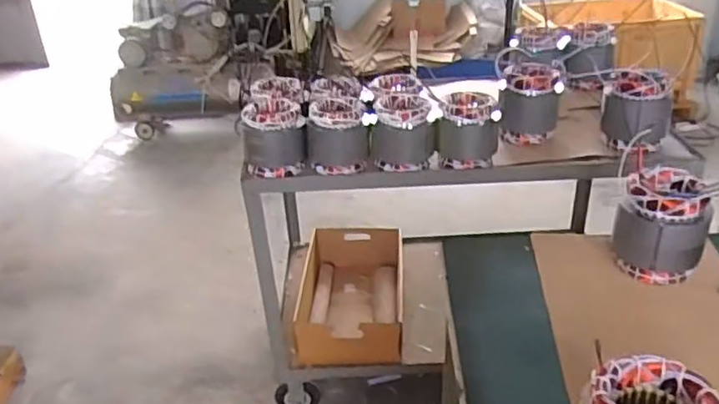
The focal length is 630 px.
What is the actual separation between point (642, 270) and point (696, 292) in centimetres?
9.6

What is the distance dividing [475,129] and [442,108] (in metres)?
0.10

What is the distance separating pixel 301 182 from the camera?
1.58 m

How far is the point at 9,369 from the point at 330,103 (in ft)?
4.92

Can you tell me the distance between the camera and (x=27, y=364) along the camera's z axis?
7.281ft

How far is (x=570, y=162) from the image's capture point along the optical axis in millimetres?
1553

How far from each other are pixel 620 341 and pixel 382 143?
729mm

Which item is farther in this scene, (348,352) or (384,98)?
(348,352)

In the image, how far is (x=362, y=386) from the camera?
2055 mm

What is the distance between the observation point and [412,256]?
214.7 cm

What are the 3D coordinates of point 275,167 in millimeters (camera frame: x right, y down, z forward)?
(-206, -85, 1551)

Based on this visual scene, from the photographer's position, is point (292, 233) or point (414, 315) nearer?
point (414, 315)

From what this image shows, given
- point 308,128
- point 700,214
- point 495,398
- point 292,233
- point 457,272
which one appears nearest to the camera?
point 495,398

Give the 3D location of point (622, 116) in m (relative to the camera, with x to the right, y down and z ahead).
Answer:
(0.662, -0.215, 1.590)

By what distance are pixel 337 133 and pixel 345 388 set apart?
933 mm

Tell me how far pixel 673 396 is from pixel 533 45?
1460mm

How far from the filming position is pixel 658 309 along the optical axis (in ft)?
3.63

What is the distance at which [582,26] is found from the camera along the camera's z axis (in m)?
2.00

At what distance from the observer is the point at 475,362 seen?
1035 millimetres

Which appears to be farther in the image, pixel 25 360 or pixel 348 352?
pixel 25 360

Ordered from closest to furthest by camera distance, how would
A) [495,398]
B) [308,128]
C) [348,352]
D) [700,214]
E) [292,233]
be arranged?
[495,398]
[700,214]
[308,128]
[348,352]
[292,233]

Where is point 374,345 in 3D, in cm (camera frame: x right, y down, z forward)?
(4.5, 42.2, 185.5)

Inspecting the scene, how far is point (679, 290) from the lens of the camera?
115.8 cm
